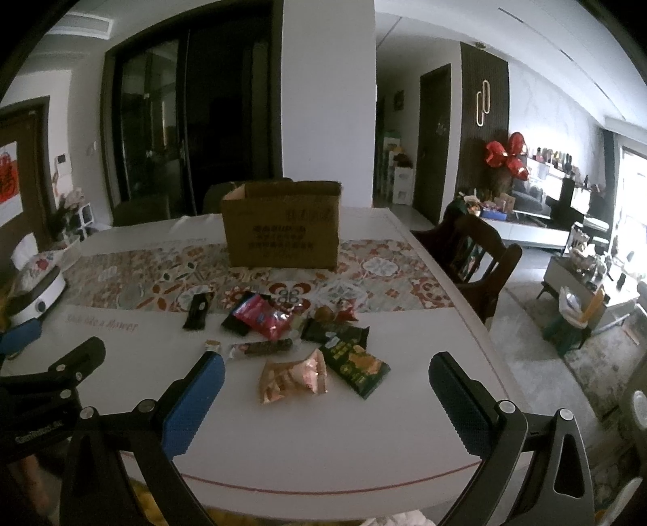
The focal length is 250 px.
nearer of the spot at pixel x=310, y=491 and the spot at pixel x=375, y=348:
the spot at pixel x=310, y=491
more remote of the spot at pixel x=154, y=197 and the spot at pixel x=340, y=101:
the spot at pixel x=340, y=101
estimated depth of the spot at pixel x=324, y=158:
1470 millimetres
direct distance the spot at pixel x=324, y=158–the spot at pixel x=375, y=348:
1435 millimetres
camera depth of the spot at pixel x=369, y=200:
1637 millimetres
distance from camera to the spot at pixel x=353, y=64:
1126 millimetres
